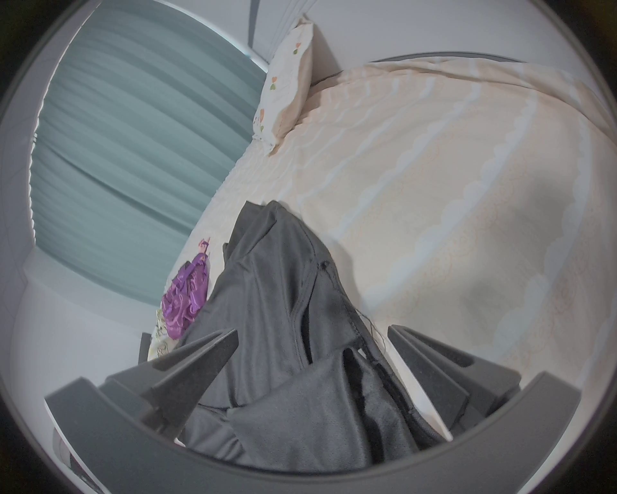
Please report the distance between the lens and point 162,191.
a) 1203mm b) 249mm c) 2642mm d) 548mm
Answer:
a
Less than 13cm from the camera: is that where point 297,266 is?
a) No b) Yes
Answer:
a
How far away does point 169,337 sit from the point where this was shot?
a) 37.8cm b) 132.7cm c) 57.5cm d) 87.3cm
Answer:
a
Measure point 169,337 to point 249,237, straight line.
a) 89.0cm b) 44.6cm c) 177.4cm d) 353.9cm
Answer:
b
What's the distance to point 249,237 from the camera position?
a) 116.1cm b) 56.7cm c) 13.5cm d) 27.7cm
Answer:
d
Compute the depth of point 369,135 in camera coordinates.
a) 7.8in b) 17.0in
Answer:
a
